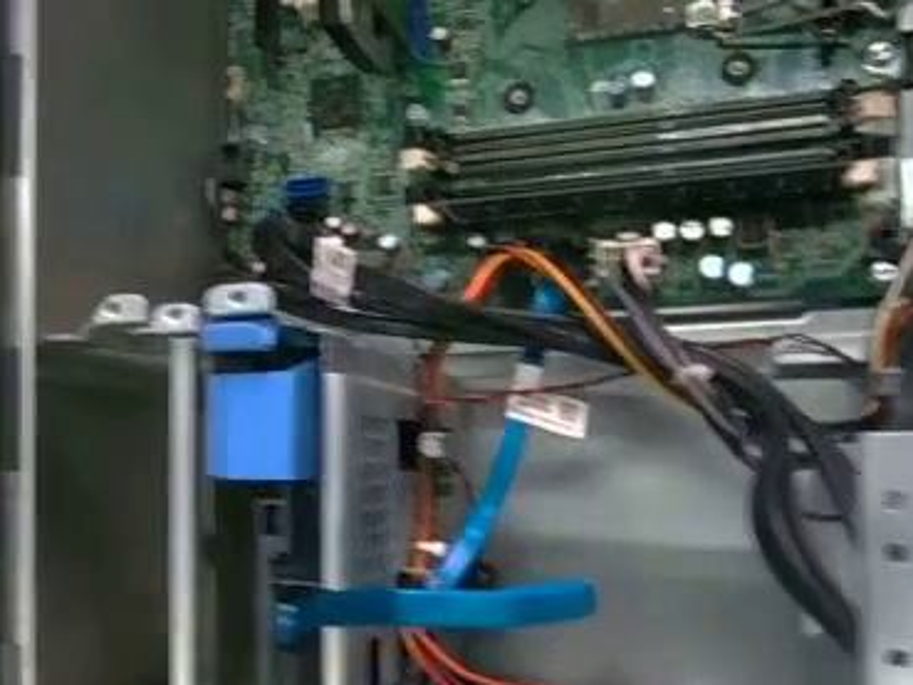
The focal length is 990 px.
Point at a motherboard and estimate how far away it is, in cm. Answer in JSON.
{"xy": [597, 50], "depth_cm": 35.1}
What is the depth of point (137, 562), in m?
0.34
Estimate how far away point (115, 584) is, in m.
0.32
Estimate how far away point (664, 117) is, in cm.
33.6
